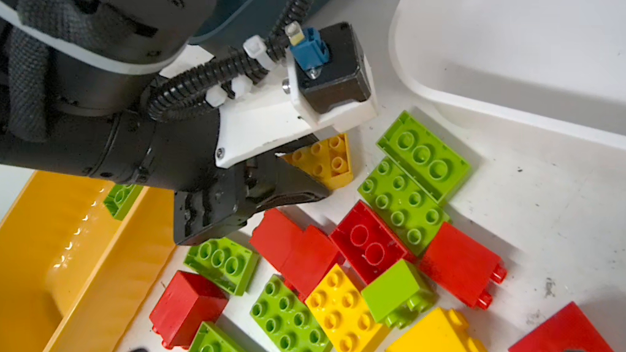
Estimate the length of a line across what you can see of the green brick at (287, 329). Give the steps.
True size ≈ 3.1 cm
Opposite edges: (273, 342), (309, 311)
Apparent size = √((309 - 273)² + (342 - 311)²) = 48 px
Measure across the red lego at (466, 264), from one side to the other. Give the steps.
True size ≈ 3.0 cm
Opposite edges: (449, 291), (479, 244)
Apparent size = √((479 - 449)² + (291 - 244)²) = 56 px
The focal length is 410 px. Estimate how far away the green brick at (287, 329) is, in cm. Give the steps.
Distance from the camera = focal length × true size / apparent size = 410 × 3.1 / 48 = 26.5 cm
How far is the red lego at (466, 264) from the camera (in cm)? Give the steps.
Distance from the camera = focal length × true size / apparent size = 410 × 3.0 / 56 = 22.0 cm
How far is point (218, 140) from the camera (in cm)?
22.4
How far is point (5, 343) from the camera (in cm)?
35.7
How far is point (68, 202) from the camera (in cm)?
42.6
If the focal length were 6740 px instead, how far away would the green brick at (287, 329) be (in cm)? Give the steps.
Distance from the camera = focal length × true size / apparent size = 6740 × 3.1 / 48 = 435.3 cm
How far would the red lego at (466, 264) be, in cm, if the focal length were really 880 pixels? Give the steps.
Distance from the camera = focal length × true size / apparent size = 880 × 3.0 / 56 = 47.1 cm
